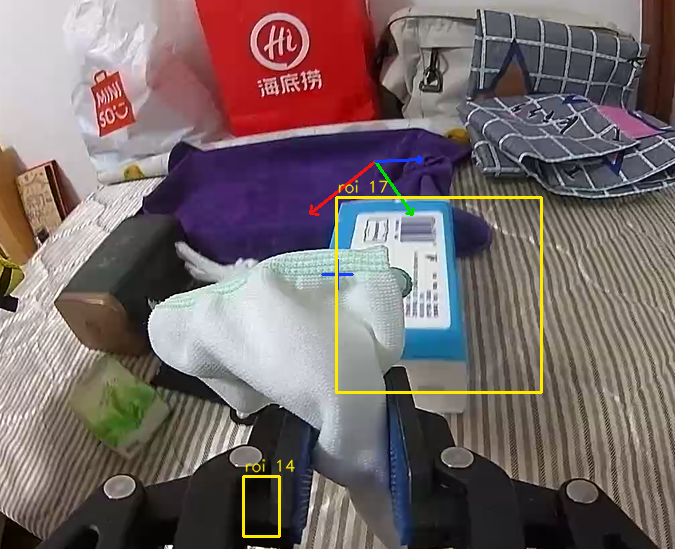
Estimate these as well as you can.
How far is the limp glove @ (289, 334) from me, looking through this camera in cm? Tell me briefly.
The limp glove @ (289, 334) sits about 9.9 centimetres away.
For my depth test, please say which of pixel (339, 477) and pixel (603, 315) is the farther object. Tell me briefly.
Pixel (603, 315).
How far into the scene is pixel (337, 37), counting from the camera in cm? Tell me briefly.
49.4 centimetres or so.
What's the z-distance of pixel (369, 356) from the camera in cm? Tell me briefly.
Approximately 10.4 centimetres.
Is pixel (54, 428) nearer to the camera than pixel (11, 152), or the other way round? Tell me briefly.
The closer one is pixel (54, 428).
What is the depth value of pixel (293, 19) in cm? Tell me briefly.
Roughly 48.3 centimetres from the viewpoint.
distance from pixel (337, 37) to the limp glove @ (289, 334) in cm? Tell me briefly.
About 51.8 centimetres.
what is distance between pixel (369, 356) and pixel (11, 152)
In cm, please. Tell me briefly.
Best guess: 118.3 centimetres.
